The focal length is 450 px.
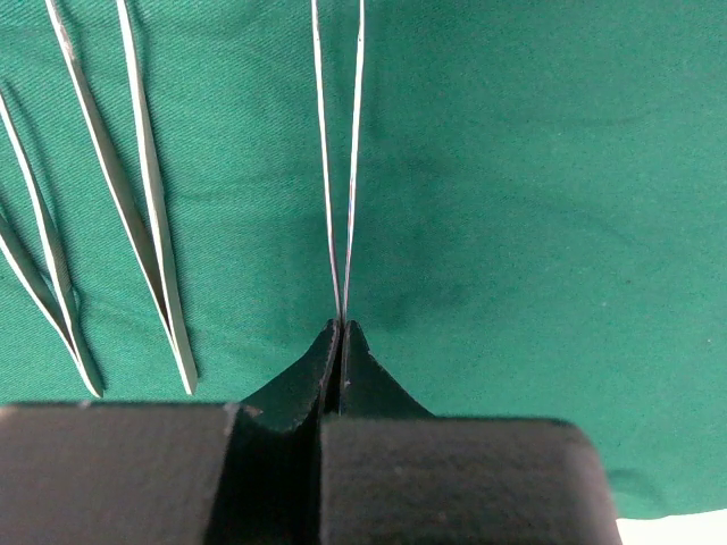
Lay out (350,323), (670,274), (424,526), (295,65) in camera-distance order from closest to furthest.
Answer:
(424,526) < (295,65) < (350,323) < (670,274)

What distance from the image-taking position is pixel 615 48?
12.5 cm

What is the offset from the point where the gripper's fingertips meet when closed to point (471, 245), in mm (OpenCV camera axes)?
(43, -28, 2)

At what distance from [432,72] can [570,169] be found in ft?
0.184

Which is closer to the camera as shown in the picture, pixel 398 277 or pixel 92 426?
pixel 92 426

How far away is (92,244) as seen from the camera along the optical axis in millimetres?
133

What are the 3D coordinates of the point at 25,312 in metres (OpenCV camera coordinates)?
(-0.108, 0.012, 0.141)

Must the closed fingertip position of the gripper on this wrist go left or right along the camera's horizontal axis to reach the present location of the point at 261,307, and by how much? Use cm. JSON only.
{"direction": "left", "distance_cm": 2.8}

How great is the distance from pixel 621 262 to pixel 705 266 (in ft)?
0.120

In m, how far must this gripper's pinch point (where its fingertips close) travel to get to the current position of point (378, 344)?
0.023

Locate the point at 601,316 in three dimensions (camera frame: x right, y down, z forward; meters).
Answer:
(0.095, 0.016, 0.174)

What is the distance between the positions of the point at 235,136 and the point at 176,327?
0.066 metres

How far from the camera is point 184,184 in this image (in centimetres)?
12.8

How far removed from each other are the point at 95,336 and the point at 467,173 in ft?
0.439

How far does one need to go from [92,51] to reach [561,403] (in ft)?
0.692

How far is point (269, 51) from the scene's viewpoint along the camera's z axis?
11.5 cm

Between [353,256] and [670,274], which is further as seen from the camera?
[670,274]

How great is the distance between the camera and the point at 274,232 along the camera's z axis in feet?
0.458

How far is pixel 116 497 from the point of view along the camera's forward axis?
0.097 ft

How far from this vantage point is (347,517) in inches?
1.14

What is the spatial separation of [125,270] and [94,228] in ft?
0.051

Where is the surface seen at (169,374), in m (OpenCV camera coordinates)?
(-0.069, 0.036, 0.160)

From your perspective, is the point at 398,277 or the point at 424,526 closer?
the point at 424,526

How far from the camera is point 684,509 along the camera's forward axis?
0.254 m

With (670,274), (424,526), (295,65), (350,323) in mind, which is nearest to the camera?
(424,526)

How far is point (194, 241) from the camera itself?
137 mm

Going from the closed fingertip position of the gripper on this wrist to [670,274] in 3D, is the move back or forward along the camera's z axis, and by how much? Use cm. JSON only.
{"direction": "forward", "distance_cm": 1.9}
